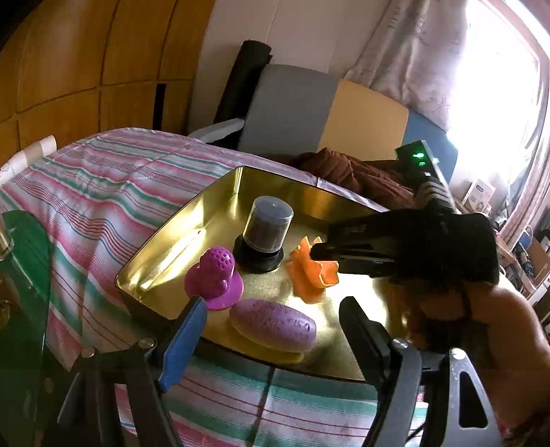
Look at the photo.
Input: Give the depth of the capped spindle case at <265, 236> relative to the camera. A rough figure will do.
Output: 22 cm
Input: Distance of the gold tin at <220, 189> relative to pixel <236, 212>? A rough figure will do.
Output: 5 cm
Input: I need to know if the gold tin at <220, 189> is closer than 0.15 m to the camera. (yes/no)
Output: no
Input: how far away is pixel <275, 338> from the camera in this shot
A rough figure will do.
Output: 15 cm
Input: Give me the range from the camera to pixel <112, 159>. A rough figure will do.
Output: 39 cm
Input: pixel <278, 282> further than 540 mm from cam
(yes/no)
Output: no
